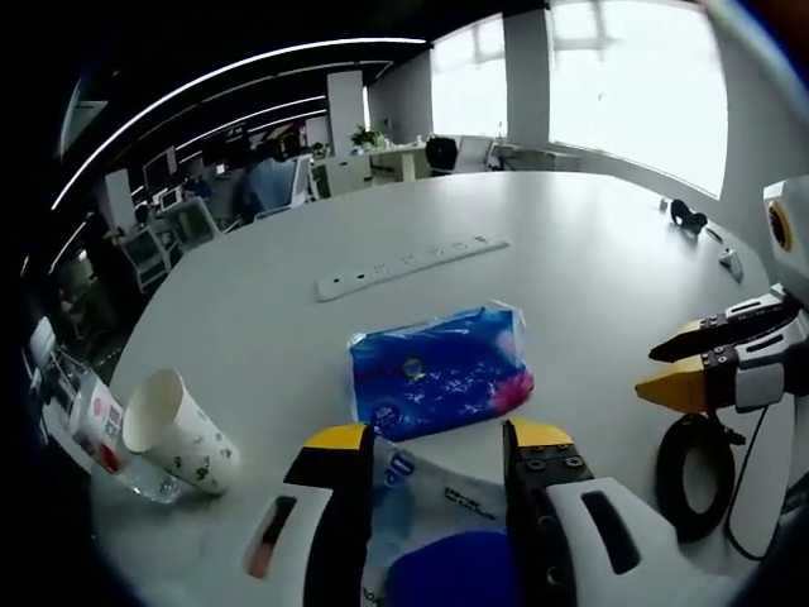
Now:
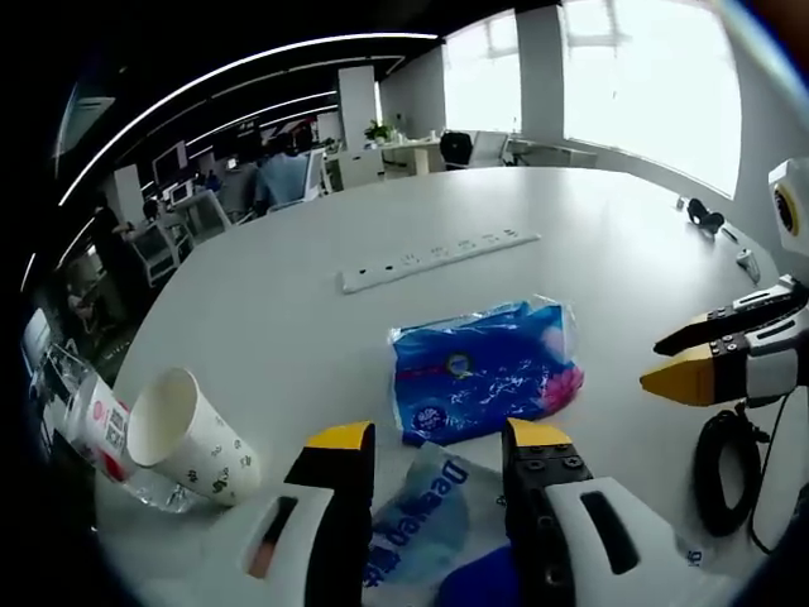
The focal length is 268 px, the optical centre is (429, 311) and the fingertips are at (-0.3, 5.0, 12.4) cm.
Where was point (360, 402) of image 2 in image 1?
[322, 401]
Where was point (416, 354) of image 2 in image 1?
[370, 358]
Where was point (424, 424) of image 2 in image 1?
[379, 421]
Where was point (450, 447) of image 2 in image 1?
[402, 442]
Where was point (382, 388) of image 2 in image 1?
[340, 388]
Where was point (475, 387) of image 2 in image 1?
[429, 388]
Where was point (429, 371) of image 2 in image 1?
[384, 373]
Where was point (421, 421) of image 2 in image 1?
[377, 419]
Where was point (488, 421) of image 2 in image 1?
[441, 420]
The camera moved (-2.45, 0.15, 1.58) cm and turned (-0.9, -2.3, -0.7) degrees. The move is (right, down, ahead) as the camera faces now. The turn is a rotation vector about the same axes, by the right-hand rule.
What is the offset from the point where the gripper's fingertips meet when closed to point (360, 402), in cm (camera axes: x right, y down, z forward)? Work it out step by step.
Match in image 1: (322, 401)
Lens distortion: too large to triangulate
Depth ≈ 18.2 cm
Right of the camera ≈ -5.0 cm
Down from the camera ≈ 6.6 cm
From the fingertips = (right, down, depth) − fingertips = (-5.0, 6.6, 18.2) − (-0.3, 5.0, 12.4) = (-4.7, 1.6, 5.8) cm
Would closing now pinch that exact spot? no
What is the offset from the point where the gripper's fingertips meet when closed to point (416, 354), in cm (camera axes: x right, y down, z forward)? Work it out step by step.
Match in image 1: (370, 358)
Lens distortion: small
Corrected for the turn = (370, 358) rotated by (0.9, 2.3, 0.7) degrees = (381, 353)
Shift in x = 381 − 416 = -35 px
Pixels from centre = 381 − 429 = -48 px
Depth = (focal length × move right − pixels from centre × move ahead) ÷ shift = (268 × (-2.45) − (-48) × 1.58) ÷ (-35) = (-656.6 − (-75.84)) ÷ (-35) = -580.76 ÷ (-35) = 16.6 cm
Right of the camera = (x − centre x) × depth ÷ focal length = (416 − 429) × 16.6 ÷ 268 = -0.8 cm
Down from the camera = (y − centre y) × depth ÷ focal length = (354 − 311) × 16.6 ÷ 268 = 2.7 cm
From the fingertips = (right, down, depth) − fingertips = (-0.8, 2.7, 16.6) − (-0.3, 5.0, 12.4) = (-0.5, -2.3, 4.2) cm
Would closing now pinch that exact spot? no
